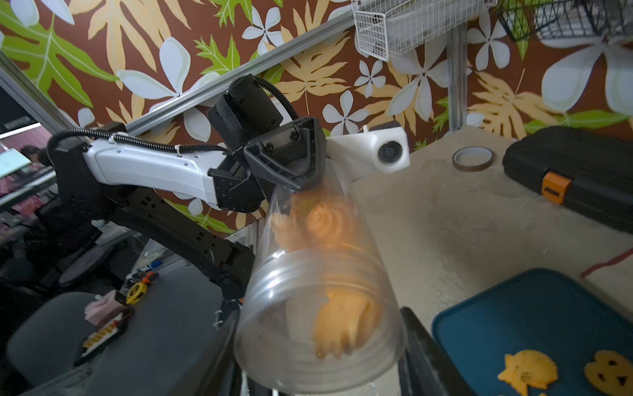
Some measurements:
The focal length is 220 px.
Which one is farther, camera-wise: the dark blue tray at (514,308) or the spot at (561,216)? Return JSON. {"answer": "spot at (561,216)"}
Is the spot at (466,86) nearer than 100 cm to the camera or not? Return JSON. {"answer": true}
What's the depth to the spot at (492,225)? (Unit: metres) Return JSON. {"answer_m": 0.452}
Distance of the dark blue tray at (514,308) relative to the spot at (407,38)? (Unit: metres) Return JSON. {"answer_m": 0.502}
